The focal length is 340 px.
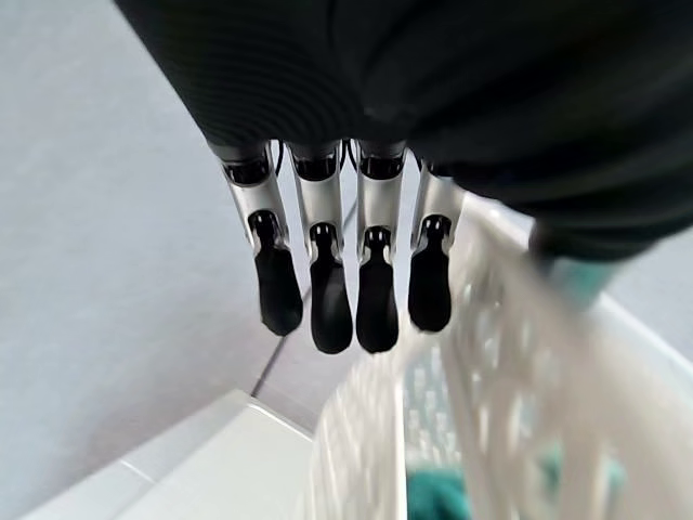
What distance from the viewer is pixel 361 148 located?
0.117 m

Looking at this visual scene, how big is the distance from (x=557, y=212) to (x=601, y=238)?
43 mm

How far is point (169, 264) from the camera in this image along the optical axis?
45.1cm

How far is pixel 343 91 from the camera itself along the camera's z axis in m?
0.067

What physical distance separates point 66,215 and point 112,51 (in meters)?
0.234

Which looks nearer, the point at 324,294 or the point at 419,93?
the point at 419,93

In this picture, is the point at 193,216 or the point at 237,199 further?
the point at 193,216

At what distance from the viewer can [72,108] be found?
458 millimetres

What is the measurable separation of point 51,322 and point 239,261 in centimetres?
25.8

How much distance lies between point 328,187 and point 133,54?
1.699ft

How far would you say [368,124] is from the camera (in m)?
0.078

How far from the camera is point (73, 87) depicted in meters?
0.460

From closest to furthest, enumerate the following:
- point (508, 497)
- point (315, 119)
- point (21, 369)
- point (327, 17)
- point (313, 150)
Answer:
1. point (327, 17)
2. point (315, 119)
3. point (313, 150)
4. point (508, 497)
5. point (21, 369)

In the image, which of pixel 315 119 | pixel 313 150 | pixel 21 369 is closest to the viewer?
pixel 315 119

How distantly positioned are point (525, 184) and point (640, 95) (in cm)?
2.4

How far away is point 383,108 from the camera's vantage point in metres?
0.066

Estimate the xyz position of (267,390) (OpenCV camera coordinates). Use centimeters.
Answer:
(-11.1, 14.3, 43.6)

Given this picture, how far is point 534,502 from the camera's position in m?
0.170

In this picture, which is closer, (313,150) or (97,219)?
(313,150)

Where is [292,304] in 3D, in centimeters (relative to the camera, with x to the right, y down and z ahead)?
(-2.2, 0.9, 12.1)

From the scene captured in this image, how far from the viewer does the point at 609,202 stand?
0.247 ft

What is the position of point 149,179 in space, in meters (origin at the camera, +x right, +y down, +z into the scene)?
(-0.274, -0.135, 0.457)

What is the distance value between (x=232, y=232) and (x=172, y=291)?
0.363ft
